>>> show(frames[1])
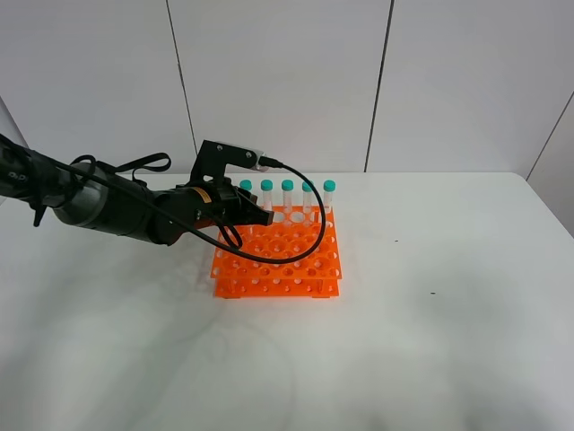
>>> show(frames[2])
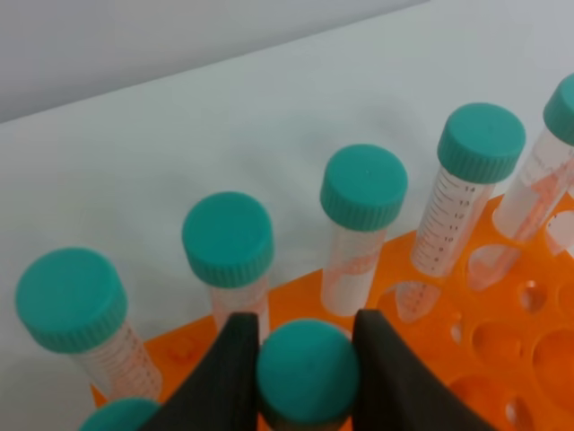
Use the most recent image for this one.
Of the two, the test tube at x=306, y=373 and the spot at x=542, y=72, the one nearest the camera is the test tube at x=306, y=373.
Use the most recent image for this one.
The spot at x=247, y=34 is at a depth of 37.6 centimeters.
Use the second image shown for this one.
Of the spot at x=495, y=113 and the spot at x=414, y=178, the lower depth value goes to the spot at x=495, y=113.
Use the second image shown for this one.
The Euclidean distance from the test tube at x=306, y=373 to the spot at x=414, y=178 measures 23.6 centimeters.
